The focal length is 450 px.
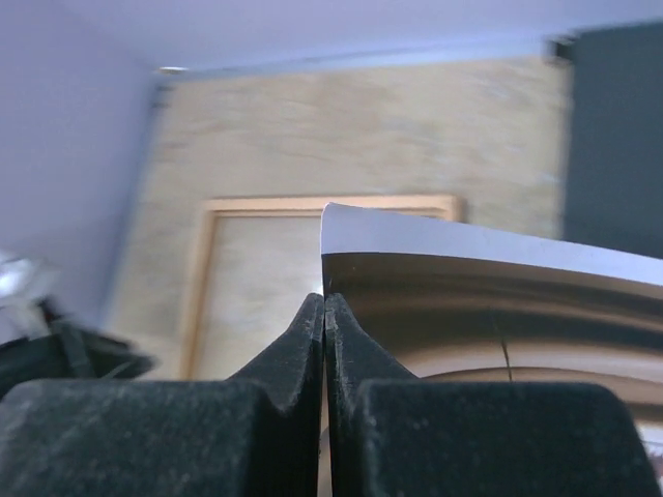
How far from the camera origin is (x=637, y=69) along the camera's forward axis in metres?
0.404

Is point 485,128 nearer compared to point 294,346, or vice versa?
point 294,346

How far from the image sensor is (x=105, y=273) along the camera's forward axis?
701 mm

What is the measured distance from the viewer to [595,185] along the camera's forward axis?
39.7 centimetres

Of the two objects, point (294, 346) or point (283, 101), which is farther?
point (283, 101)

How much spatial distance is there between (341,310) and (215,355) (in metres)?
0.485

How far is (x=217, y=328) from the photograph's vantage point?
0.576 meters

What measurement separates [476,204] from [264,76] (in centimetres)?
35.7

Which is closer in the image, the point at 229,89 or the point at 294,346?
the point at 294,346

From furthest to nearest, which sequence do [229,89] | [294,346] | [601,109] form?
[229,89]
[601,109]
[294,346]

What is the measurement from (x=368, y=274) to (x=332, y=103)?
45.7 centimetres

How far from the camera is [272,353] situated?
0.092 m

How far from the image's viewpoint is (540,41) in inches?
18.59

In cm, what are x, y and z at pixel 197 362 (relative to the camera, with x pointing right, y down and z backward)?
(-17.4, 14.8, -57.7)

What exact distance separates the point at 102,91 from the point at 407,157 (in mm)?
470

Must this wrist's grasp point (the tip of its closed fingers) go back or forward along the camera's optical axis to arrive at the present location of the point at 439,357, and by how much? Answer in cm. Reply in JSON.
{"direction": "forward", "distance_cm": 3.6}

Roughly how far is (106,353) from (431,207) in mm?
375

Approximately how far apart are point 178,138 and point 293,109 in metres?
0.197

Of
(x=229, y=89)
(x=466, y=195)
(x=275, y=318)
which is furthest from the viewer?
(x=229, y=89)

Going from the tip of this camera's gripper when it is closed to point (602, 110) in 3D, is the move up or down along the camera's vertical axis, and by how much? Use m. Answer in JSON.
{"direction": "up", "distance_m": 0.144}

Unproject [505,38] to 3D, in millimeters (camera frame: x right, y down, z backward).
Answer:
(187, -226, -485)

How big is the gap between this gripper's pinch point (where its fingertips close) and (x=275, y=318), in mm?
419

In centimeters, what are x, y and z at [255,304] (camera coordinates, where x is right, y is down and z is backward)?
(-9.5, 7.1, -56.1)

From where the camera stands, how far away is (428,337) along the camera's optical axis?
183 mm

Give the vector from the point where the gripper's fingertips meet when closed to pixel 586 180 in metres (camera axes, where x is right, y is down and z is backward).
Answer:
(0.230, -0.078, -0.252)

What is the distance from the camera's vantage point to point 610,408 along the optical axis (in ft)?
0.108

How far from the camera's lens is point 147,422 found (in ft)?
0.105
